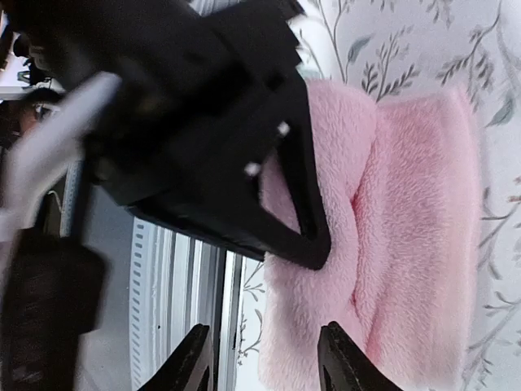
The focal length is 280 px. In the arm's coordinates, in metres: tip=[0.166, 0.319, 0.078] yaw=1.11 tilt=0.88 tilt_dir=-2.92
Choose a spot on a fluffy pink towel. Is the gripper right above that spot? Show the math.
Fluffy pink towel: pixel (396, 164)
Going straight down, the gripper lands at: (297, 321)
Gap right in the picture ~ 0.040 m
Gap up in the picture ~ 0.072 m
Picture right, in the arm's axes = (cos(yaw), sin(yaw)) = (cos(1.11), sin(1.11)) = (0.445, 0.896)
Picture up, in the arm's axes = (-sin(yaw), cos(yaw)) = (-0.896, 0.445)
Move = gap right * picture right + gap up * picture up = 0.040 * (0.445, 0.896) + 0.072 * (-0.896, 0.445) = (-0.047, 0.068) m
Goal = tip + move = (0.166, 0.319) + (-0.047, 0.068) = (0.119, 0.387) m
Distance to move = sqrt((-0.047)**2 + 0.068**2) = 0.083 m
Lined up (within 0.02 m)? 0.083 >= 0.02, so no
